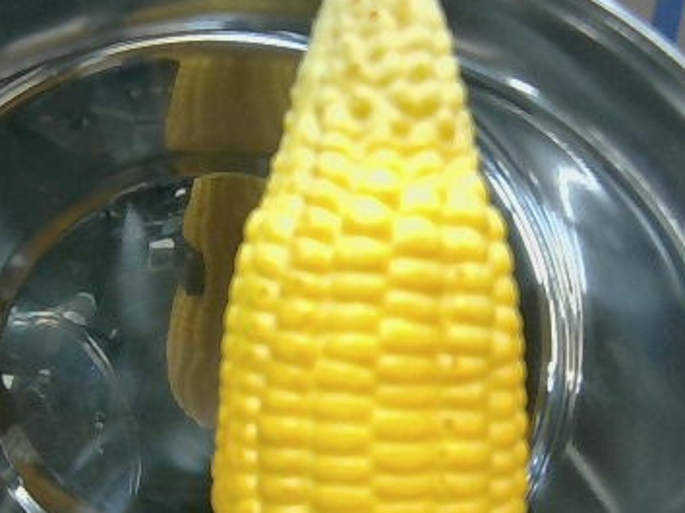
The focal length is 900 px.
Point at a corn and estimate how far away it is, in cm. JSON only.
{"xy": [368, 469], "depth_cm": 11.1}
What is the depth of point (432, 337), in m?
0.111
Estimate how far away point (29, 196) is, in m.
0.231
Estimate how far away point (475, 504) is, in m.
0.116
